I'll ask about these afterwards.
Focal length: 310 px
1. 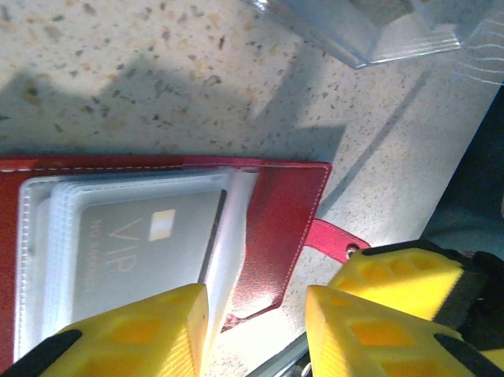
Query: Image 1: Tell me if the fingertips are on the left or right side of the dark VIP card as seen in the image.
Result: right
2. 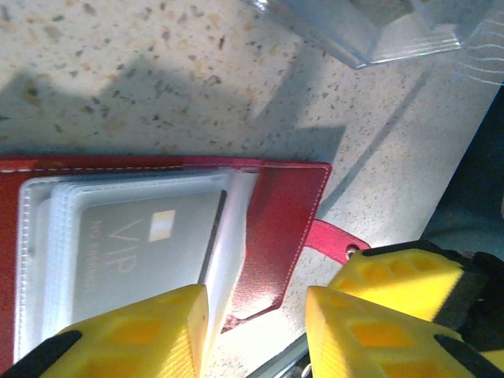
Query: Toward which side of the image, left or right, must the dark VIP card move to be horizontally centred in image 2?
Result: right
